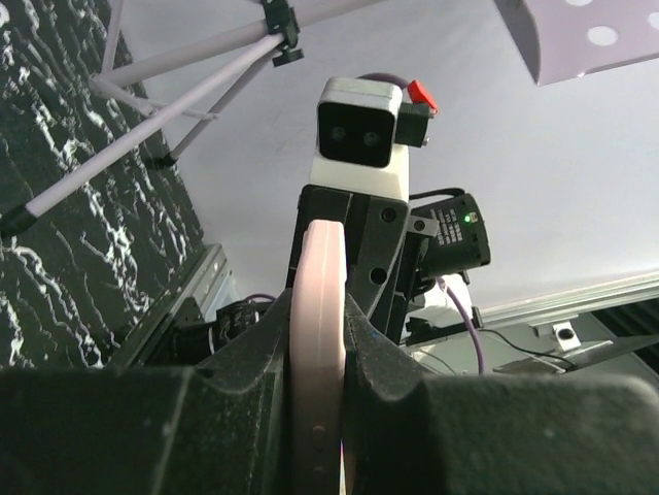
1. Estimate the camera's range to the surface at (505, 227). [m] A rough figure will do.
0.77
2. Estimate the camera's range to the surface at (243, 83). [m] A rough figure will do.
0.50
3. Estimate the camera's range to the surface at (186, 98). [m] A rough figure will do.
0.37
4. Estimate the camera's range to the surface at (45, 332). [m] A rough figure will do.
0.35
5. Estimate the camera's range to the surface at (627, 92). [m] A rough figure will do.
0.65
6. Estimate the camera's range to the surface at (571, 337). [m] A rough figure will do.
0.81
